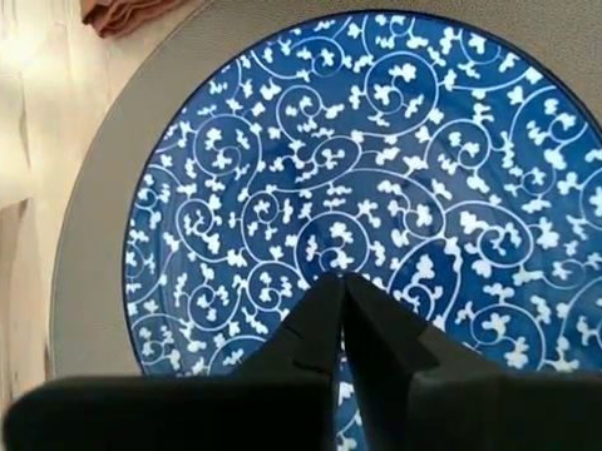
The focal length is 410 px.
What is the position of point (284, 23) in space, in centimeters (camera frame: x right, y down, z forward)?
(-0.9, -10.7, 21.5)

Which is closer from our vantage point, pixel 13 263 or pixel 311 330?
pixel 311 330

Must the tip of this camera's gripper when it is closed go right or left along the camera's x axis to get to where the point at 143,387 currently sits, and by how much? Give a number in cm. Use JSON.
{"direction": "left", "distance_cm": 2.5}

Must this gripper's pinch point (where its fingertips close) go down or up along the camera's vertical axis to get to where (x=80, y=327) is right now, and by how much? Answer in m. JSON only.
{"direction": "down", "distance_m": 0.041}

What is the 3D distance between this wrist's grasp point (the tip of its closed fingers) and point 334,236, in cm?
7.6

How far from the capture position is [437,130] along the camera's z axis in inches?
6.79

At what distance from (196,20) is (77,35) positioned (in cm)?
9.5

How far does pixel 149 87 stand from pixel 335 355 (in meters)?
0.226

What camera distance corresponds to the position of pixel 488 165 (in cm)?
16.3

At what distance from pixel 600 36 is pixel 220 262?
0.626ft

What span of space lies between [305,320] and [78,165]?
0.234 m

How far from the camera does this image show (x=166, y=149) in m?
0.210

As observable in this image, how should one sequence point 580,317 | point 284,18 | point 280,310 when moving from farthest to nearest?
1. point 284,18
2. point 280,310
3. point 580,317

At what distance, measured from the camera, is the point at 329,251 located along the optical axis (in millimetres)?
184

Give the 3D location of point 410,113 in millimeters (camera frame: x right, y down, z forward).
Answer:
(48, -49, 177)

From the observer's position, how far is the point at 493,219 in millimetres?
161

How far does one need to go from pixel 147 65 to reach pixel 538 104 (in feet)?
0.691

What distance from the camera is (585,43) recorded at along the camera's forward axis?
16.6 centimetres

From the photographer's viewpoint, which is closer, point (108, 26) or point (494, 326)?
point (494, 326)

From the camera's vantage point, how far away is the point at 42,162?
0.876 feet

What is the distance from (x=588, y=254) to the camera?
0.148 m

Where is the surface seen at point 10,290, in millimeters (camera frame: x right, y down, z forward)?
(-186, 41, 261)

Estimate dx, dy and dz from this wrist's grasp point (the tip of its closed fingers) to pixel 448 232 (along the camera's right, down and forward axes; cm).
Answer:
(4.9, -1.5, 5.8)

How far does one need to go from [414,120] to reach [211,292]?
12.3cm

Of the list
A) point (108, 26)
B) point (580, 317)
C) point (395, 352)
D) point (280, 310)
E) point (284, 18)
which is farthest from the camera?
point (108, 26)

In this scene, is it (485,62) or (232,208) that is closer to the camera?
(485,62)

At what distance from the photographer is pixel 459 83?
16.6 centimetres
